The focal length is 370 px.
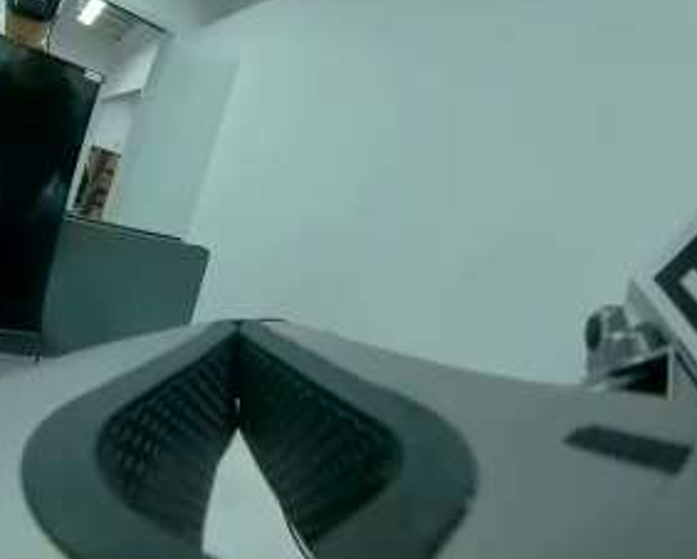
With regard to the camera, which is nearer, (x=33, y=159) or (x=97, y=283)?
(x=33, y=159)

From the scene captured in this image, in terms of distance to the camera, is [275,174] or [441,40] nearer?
[441,40]

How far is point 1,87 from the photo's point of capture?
25.8 cm

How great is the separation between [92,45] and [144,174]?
115.0cm

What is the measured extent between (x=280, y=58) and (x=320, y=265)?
1224 mm

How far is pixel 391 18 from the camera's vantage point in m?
1.42

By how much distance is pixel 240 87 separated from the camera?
6.634 ft

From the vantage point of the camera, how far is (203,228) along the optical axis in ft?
6.90

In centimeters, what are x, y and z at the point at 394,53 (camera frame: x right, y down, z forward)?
(24.2, -92.9, 141.9)

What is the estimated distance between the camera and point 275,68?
1849mm

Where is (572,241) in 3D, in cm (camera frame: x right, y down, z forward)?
(65.2, -7.4, 109.0)

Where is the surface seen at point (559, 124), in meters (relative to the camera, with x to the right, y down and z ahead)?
(0.682, -0.424, 1.086)

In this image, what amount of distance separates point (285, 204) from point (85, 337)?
1.30 metres

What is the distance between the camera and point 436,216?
1.32 metres

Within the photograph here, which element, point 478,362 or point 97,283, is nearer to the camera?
point 97,283

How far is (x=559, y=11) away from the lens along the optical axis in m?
1.04

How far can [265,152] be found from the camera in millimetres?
1840

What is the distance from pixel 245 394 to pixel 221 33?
2926 mm

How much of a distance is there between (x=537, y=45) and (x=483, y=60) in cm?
19.8

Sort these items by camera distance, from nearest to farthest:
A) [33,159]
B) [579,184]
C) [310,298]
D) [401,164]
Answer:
1. [33,159]
2. [579,184]
3. [401,164]
4. [310,298]

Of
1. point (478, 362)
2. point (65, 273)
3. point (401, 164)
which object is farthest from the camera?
point (401, 164)

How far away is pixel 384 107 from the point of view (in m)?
1.45

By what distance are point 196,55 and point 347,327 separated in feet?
7.79
